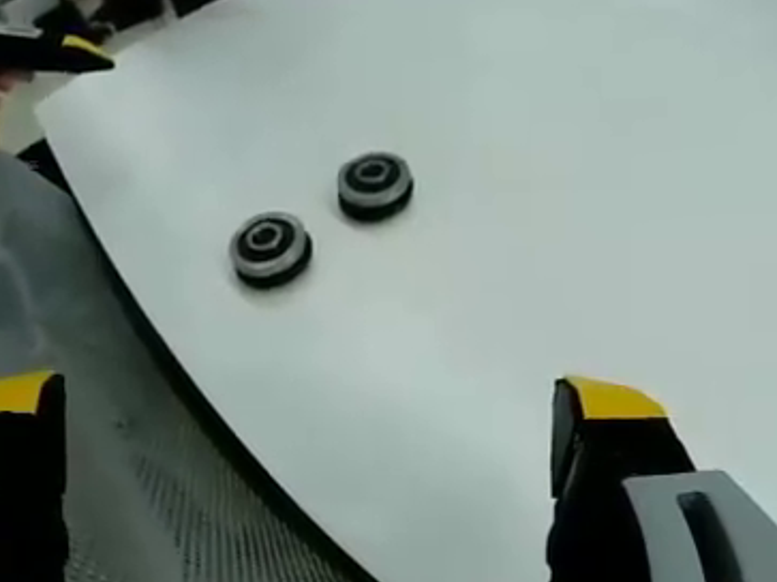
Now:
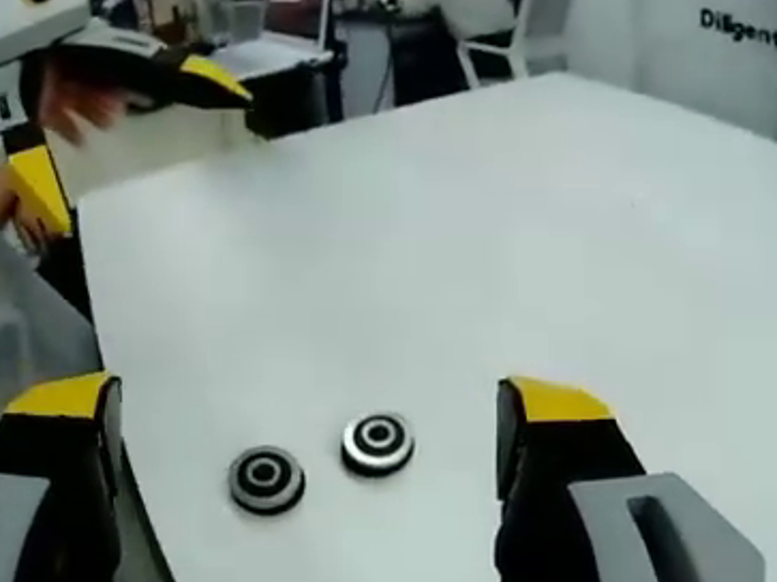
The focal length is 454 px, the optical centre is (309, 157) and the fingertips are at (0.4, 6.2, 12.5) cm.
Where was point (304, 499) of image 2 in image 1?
[311, 258]
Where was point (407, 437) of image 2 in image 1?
[403, 172]
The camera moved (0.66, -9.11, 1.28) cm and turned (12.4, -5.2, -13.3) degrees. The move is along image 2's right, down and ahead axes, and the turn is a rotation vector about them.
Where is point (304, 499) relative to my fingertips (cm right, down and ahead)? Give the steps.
Match in image 1: (311, 258)
Lens distortion: too large to triangulate
Depth ≈ 20.9 cm
Right of the camera ≈ -0.3 cm
Down from the camera ≈ 19.8 cm
From the fingertips = (right, down, depth) - fingertips = (-0.3, 19.8, 20.9) - (0.4, 6.2, 12.5) = (-0.7, 13.6, 8.4) cm
If I closed now, would that point be between the fingertips? no
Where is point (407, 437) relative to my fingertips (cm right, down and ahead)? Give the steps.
Match in image 1: (403, 172)
Lens distortion: too large to triangulate
Depth ≈ 22.6 cm
Right of the camera ≈ 5.7 cm
Down from the camera ≈ 16.5 cm
From the fingertips = (right, down, depth) - fingertips = (5.7, 16.5, 22.6) - (0.4, 6.2, 12.5) = (5.3, 10.3, 10.1) cm
If I closed now, would that point be between the fingertips? no
